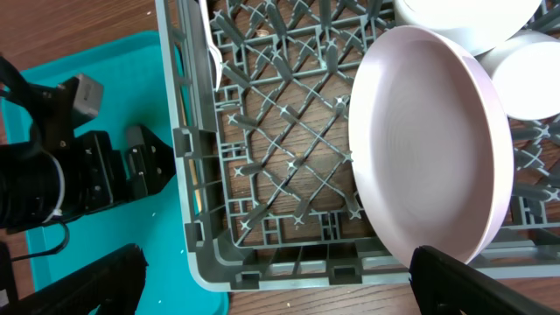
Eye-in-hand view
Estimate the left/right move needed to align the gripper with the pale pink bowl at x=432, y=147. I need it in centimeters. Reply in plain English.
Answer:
The sideways correction needed to align the end effector with the pale pink bowl at x=432, y=147 is 11.8 centimeters to the right.
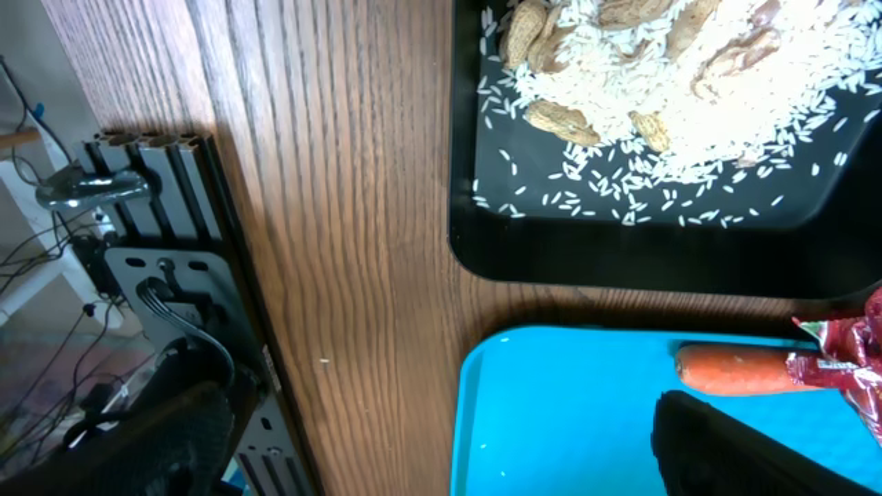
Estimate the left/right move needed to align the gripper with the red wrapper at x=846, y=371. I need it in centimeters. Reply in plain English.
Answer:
The sideways correction needed to align the end effector with the red wrapper at x=846, y=371 is 20.3 centimeters to the right.
